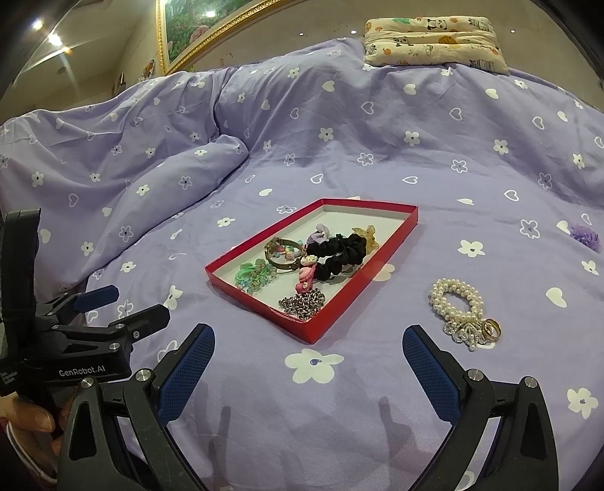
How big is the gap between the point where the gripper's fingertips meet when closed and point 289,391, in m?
0.061

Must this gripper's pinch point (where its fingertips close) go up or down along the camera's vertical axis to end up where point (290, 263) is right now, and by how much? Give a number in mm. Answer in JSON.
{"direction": "up", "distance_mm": 31}

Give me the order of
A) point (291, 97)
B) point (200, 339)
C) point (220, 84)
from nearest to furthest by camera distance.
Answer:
point (200, 339)
point (291, 97)
point (220, 84)

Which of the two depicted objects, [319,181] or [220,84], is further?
[220,84]

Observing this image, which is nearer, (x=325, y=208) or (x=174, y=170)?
(x=325, y=208)

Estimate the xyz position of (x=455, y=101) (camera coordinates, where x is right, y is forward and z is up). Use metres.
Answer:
(0.387, 0.410, 0.413)

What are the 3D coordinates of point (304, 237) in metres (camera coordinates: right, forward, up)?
(-0.005, 0.400, 0.038)

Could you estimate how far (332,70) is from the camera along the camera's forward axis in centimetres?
50.7

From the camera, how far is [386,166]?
0.527 meters

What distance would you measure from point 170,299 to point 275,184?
441mm

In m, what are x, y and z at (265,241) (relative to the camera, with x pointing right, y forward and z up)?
(-0.072, 0.398, 0.032)

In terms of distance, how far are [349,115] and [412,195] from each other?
0.307m

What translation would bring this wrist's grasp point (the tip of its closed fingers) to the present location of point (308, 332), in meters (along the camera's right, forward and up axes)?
(0.001, 0.063, -0.026)

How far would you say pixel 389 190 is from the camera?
46.4 cm

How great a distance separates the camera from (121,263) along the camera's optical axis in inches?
17.01

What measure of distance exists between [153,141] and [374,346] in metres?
0.940

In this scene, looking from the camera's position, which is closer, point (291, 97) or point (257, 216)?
point (257, 216)

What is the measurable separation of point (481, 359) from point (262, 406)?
0.178 m

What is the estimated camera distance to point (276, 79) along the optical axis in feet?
1.962

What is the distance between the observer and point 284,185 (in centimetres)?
60.9

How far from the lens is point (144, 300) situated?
324 millimetres

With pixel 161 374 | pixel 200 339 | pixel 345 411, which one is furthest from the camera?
pixel 345 411

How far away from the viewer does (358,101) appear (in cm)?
51.4

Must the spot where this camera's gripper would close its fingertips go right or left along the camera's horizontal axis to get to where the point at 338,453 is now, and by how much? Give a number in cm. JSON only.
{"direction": "right", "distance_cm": 1.8}

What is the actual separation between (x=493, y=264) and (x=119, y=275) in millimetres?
674

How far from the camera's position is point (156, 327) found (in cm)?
13.9

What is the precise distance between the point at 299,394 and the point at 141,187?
0.721 metres
